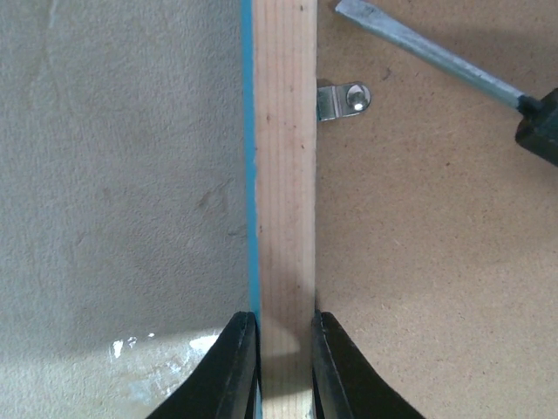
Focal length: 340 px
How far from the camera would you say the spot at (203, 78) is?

8.7 centimeters

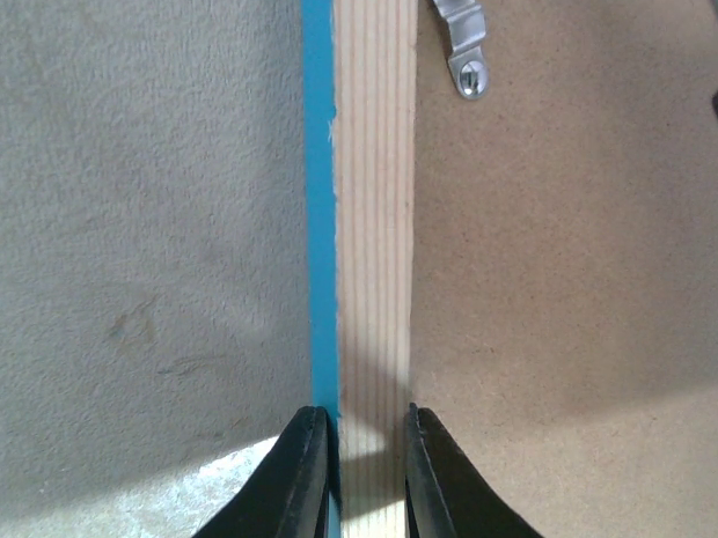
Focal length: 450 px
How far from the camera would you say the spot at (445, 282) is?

11.0 centimeters

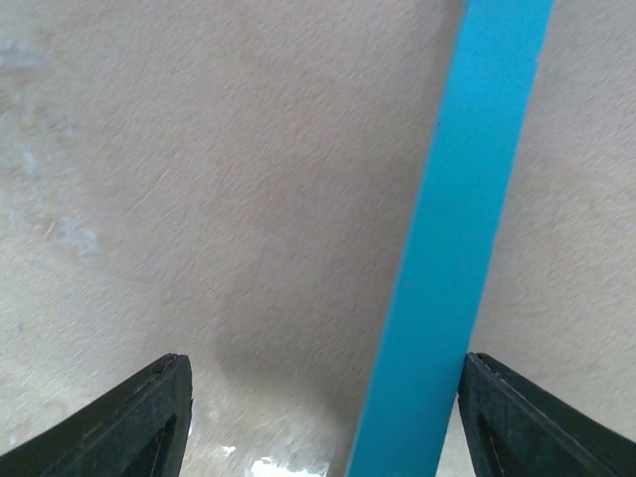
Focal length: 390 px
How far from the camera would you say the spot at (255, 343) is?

11.1 centimeters

